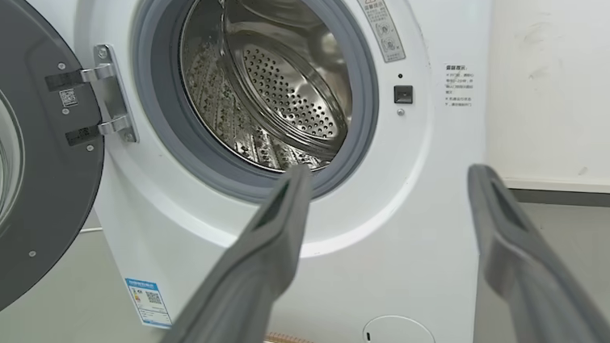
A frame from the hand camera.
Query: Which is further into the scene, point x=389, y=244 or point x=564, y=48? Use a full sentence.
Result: For point x=389, y=244 versus point x=564, y=48, the deeper object is point x=564, y=48.
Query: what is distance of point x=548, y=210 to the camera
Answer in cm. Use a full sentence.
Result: From where the picture was taken, point x=548, y=210 is about 99.8 centimeters away.
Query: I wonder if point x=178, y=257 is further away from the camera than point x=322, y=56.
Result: nope
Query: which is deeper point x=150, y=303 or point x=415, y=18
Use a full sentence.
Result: For point x=150, y=303 versus point x=415, y=18, the deeper object is point x=150, y=303.
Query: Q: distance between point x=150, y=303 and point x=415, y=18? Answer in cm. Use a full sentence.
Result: Going straight from point x=150, y=303 to point x=415, y=18 covers 68.1 centimeters.
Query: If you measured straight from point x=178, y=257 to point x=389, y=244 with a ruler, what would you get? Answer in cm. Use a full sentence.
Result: Point x=389, y=244 lies at a distance from point x=178, y=257 of about 35.5 centimeters.
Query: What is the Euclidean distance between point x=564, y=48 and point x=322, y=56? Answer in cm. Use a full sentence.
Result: The Euclidean distance from point x=564, y=48 to point x=322, y=56 measures 57.3 centimeters.
